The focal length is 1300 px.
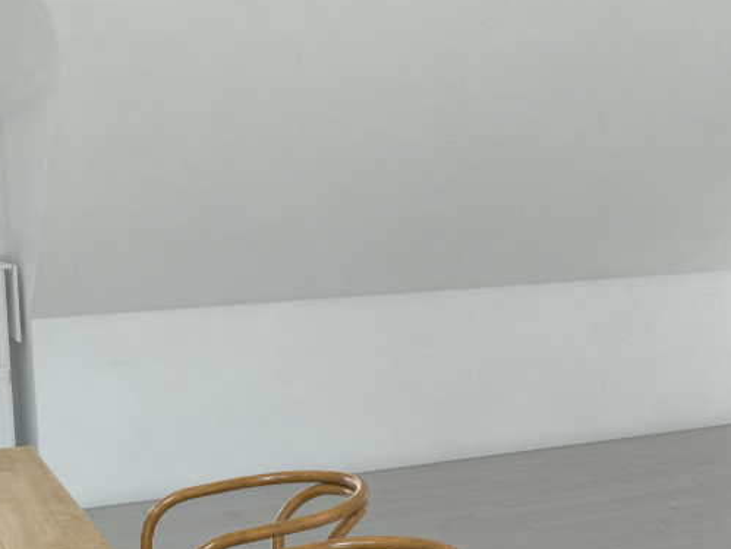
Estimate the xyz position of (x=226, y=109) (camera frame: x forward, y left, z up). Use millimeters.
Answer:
(5173, 543, 650)

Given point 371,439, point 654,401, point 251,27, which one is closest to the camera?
point 251,27

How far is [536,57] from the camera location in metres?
5.37

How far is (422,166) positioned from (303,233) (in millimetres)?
653

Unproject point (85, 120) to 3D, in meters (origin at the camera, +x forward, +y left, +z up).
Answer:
(5.04, 1.06, 0.58)

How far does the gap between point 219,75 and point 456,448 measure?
2.73m

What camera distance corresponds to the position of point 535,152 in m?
5.95

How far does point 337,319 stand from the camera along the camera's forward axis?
21.7 feet

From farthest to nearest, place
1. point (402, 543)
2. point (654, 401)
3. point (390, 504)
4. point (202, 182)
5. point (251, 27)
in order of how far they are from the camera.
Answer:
point (654, 401)
point (390, 504)
point (202, 182)
point (251, 27)
point (402, 543)

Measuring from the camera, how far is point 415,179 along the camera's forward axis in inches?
232

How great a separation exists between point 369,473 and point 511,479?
2.51ft

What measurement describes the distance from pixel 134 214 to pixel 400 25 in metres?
1.45

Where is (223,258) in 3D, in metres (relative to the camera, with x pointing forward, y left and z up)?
(6.05, 0.65, 0.07)

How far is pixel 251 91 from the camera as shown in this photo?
5123 millimetres

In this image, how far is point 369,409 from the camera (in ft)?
22.0

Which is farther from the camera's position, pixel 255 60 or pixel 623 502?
pixel 623 502

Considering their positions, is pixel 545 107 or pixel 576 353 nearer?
pixel 545 107

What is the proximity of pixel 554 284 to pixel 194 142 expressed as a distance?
2.53 metres

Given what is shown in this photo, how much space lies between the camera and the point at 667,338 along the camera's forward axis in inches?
289

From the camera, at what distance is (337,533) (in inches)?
115

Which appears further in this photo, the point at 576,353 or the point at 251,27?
the point at 576,353

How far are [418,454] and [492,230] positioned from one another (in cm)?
127

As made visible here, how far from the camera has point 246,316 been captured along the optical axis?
645 cm
